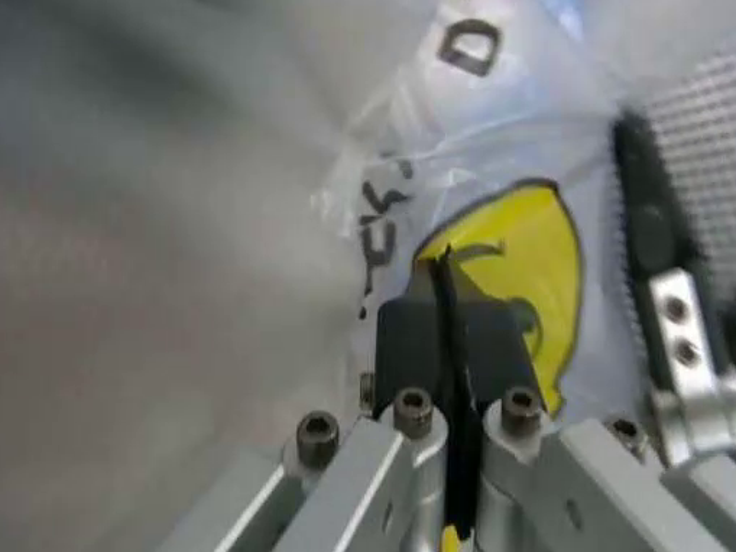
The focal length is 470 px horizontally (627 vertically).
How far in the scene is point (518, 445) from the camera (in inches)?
3.43

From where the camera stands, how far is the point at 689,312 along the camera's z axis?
135 millimetres

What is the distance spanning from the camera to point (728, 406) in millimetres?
132

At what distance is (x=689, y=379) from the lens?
0.439ft
